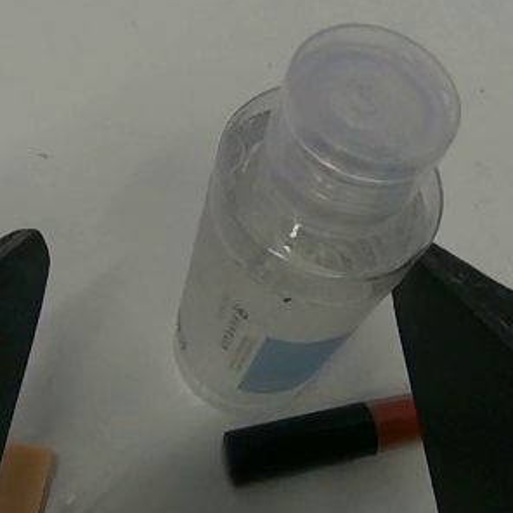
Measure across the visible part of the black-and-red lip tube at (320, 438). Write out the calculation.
True size ≈ 1.3 cm
Edges: (315, 413), (327, 467)
Size in the image = √((327 − 315)² + (467 − 413)²) = 55 px
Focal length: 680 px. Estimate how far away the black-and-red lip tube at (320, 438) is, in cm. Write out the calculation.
Distance from the camera = focal length × true size ÷ size in the image = 680 × 1.3 ÷ 55 = 16.1 cm
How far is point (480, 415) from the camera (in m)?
0.097
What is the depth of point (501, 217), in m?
0.226
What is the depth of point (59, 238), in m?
0.196
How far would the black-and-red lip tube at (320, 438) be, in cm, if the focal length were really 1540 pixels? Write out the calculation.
Distance from the camera = focal length × true size ÷ size in the image = 1540 × 1.3 ÷ 55 = 36.4 cm
